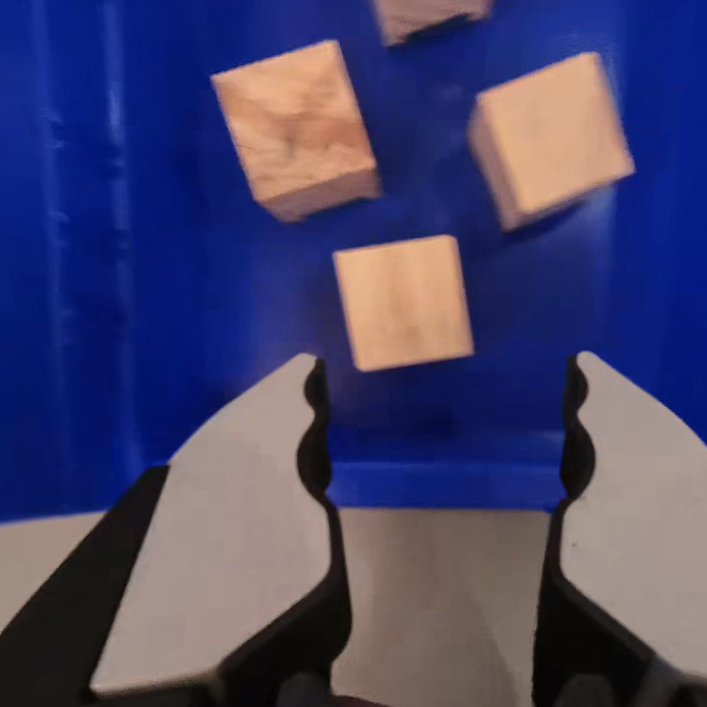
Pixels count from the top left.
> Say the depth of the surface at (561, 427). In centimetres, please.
Roughly 20.9 cm.
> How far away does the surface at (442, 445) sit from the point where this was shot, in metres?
Roughly 0.209 m.
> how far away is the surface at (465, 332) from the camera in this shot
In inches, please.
Roughly 6.9 in.
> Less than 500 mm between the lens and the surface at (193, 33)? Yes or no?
Yes.
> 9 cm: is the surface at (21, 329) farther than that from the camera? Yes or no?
Yes.
